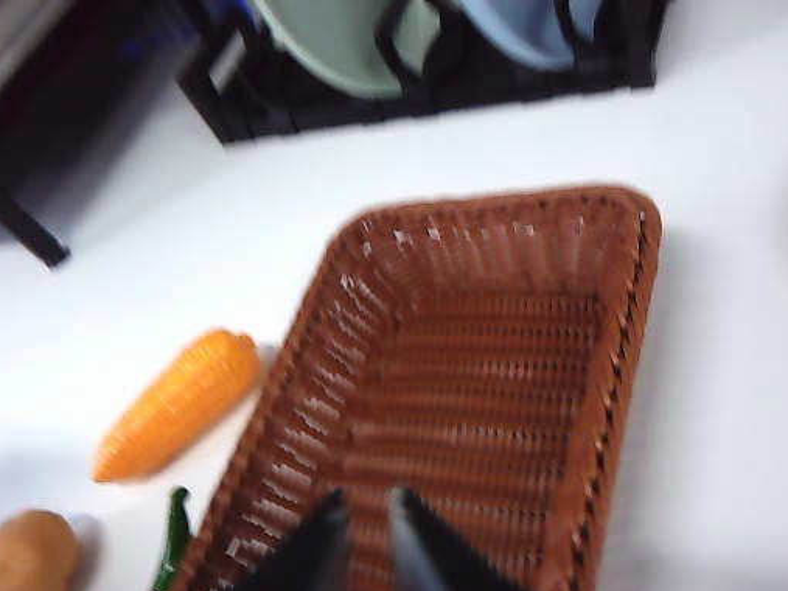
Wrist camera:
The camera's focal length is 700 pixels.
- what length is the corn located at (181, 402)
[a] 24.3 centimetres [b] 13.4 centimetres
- [b] 13.4 centimetres
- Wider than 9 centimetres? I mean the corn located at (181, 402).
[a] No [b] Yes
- [a] No
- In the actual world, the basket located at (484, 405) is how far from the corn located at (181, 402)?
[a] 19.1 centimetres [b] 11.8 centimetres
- [a] 19.1 centimetres
